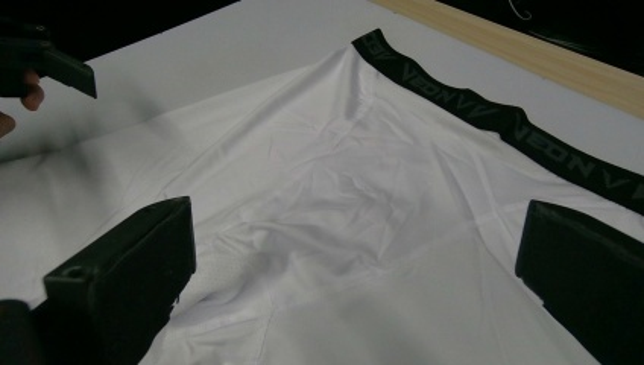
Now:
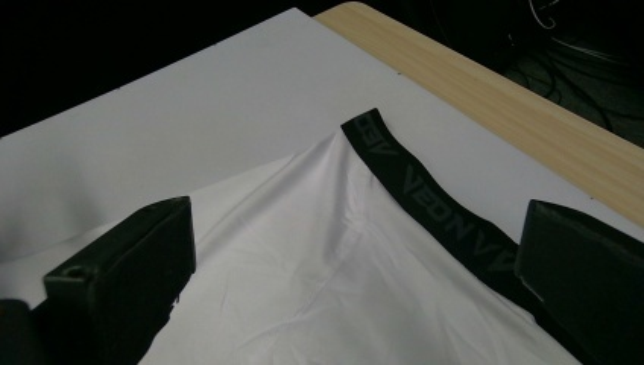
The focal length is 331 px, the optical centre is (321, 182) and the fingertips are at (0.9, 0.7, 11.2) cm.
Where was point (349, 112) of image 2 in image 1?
[357, 33]
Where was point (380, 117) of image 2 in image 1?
[382, 35]
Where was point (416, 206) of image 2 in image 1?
[413, 87]
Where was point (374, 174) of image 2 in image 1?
[379, 71]
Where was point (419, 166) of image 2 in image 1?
[414, 63]
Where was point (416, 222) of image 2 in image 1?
[413, 96]
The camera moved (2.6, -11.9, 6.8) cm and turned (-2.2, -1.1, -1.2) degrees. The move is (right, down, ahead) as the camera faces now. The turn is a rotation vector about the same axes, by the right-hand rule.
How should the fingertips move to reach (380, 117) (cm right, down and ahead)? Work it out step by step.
Match in image 1: (382, 35)
Lens distortion: small
Without the rotation = (382, 35) rotated by (2.2, 1.1, 1.2) degrees = (393, 20)
Disparity in y = 20 - 117 = -97 px
Pixels from centre = 20 - 182 = -162 px
Depth = (focal length * move down - pixels from centre * move ahead) / disparity = (331 * (-11.9) - (-162) * 6.8) / (-97) = (-3938.9 - (-1101.6)) / (-97) = -2837.3 / (-97) = 29.3 cm
Right of the camera = (x - centre x) * depth / focal length = (380 - 321) * 29.3 / 331 = 5.2 cm
Down from the camera = (y - centre y) * depth / focal length = (117 - 182) * 29.3 / 331 = -5.8 cm
Offset = (right, down, depth) - fingertips = (5.2, -5.8, 29.3) - (0.9, 0.7, 11.2) = (4.3, -6.5, 18.1) cm
Between the fingers? no
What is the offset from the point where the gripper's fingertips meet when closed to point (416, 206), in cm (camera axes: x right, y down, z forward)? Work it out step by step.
Match in image 1: (413, 87)
Lens distortion: small
Without the rotation = (413, 87) rotated by (2.2, 1.1, 1.2) degrees = (423, 75)
Disparity in y = 75 - 206 = -131 px
Pixels from centre = 75 - 182 = -107 px
Depth = (focal length * move down - pixels from centre * move ahead) / disparity = (331 * (-11.9) - (-107) * 6.8) / (-131) = (-3938.9 - (-727.6)) / (-131) = -3211.3 / (-131) = 24.5 cm
Right of the camera = (x - centre x) * depth / focal length = (416 - 321) * 24.5 / 331 = 7.0 cm
Down from the camera = (y - centre y) * depth / focal length = (206 - 182) * 24.5 / 331 = 1.8 cm
Offset = (right, down, depth) - fingertips = (7.0, 1.8, 24.5) - (0.9, 0.7, 11.2) = (6.1, 1.1, 13.3) cm
Between the fingers? no
